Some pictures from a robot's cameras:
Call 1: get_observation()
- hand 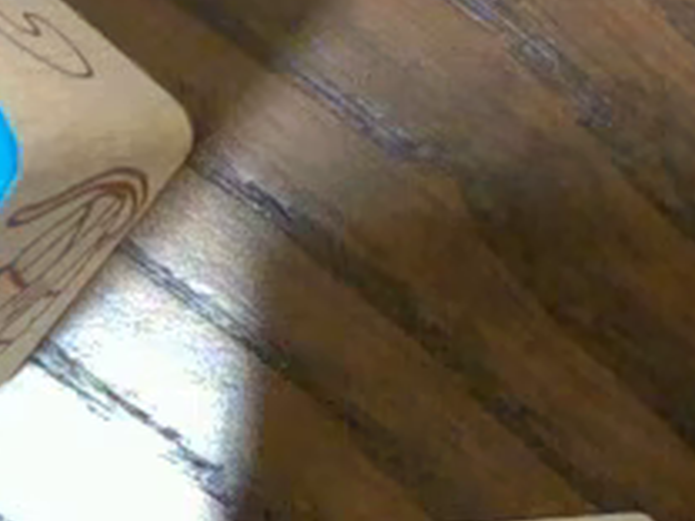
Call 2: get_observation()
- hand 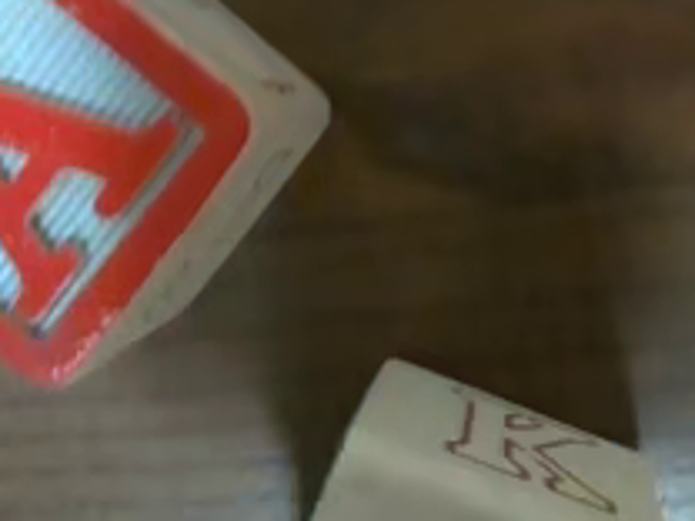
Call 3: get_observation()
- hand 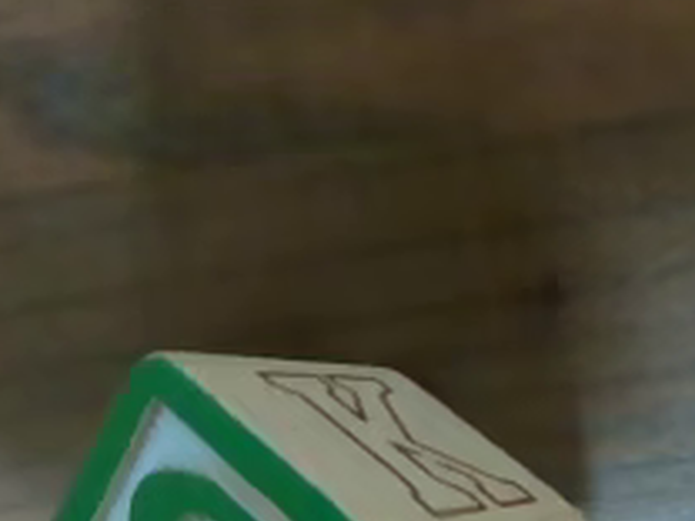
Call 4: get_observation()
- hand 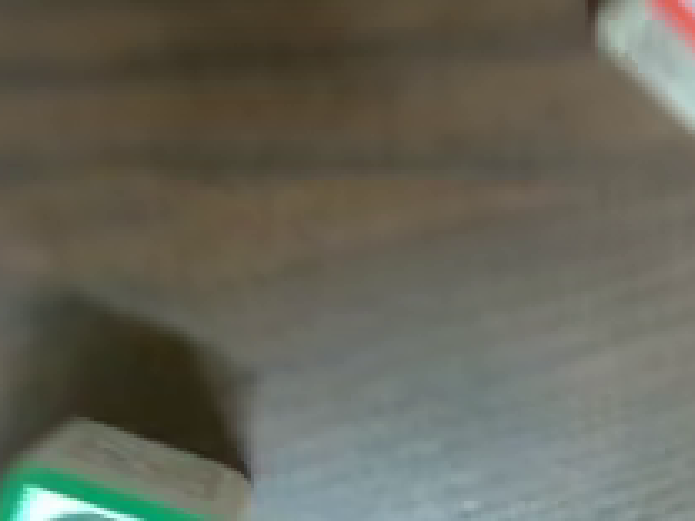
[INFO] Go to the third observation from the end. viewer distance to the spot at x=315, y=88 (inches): 5
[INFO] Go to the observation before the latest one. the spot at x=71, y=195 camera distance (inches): 4
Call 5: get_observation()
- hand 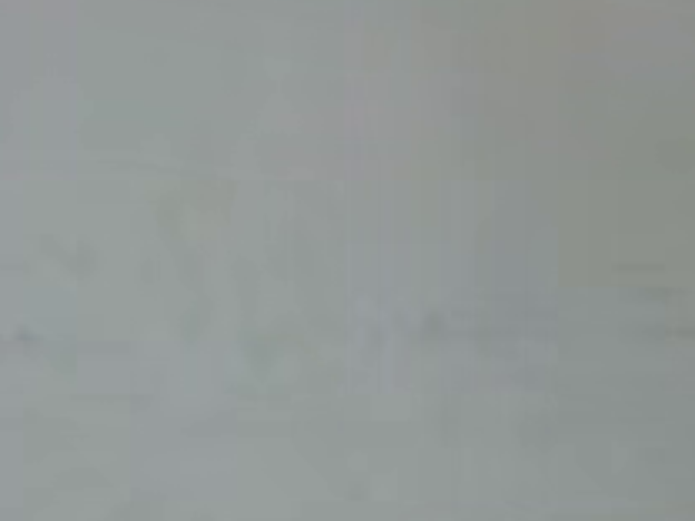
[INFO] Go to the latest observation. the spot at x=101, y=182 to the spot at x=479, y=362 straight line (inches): 9
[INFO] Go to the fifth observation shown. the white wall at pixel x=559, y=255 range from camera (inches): 25
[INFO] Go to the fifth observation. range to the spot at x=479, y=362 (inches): 25
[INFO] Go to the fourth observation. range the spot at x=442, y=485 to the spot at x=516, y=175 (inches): 2
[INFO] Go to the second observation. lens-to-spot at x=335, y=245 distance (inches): 5
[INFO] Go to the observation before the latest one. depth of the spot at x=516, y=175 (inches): 7
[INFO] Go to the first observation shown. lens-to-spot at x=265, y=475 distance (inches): 4
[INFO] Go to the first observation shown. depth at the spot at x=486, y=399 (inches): 4
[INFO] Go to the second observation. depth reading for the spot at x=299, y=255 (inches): 5
